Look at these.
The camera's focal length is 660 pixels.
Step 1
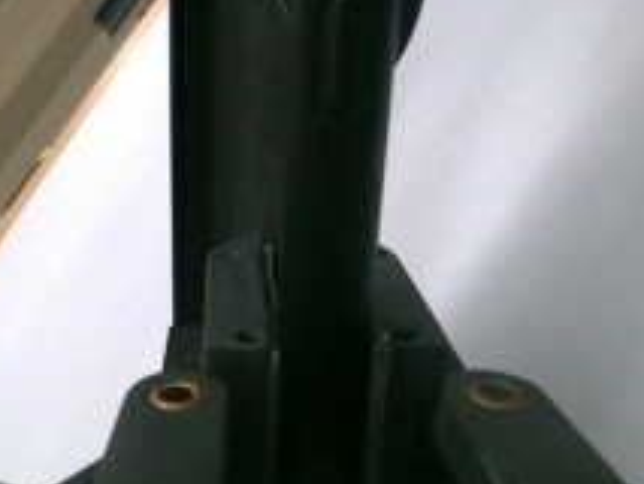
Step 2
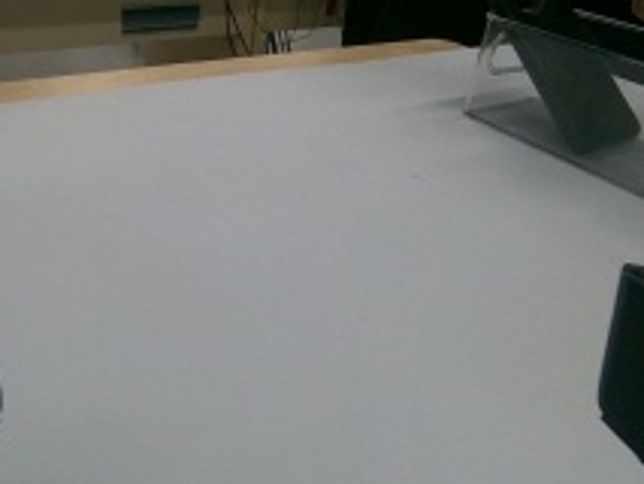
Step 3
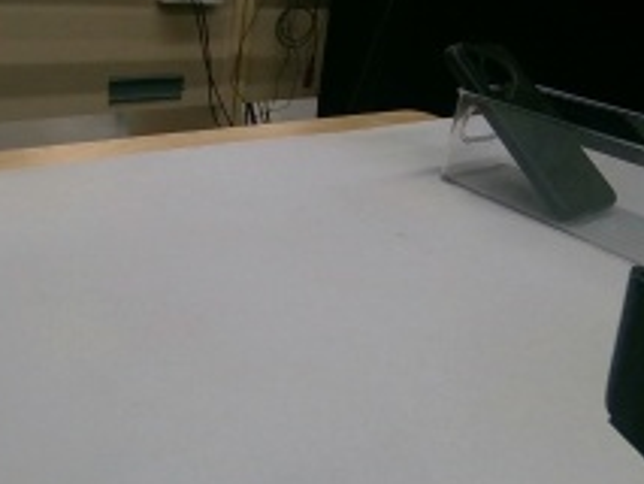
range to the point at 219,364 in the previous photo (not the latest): 23 centimeters
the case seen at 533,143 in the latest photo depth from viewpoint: 49 centimeters
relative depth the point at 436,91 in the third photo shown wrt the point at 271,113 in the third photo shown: -47 centimeters
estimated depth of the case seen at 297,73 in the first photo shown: 7 centimeters
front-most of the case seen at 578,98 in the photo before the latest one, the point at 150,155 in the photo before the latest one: The point at 150,155 in the photo before the latest one
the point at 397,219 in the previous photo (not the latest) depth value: 35 centimeters
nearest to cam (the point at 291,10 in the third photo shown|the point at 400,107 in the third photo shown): The point at 400,107 in the third photo shown
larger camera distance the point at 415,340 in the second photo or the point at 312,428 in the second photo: The point at 415,340 in the second photo
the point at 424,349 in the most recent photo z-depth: 32 centimeters
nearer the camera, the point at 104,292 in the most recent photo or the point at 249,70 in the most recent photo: The point at 104,292 in the most recent photo
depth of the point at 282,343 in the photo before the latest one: 25 centimeters
